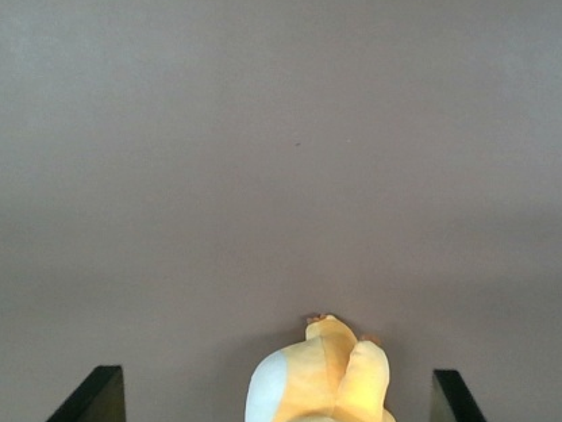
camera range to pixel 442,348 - 542 mm
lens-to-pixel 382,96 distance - 506 mm
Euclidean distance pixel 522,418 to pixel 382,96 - 367 mm
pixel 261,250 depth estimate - 542 mm
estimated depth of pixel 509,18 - 486 mm
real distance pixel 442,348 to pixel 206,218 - 272 mm
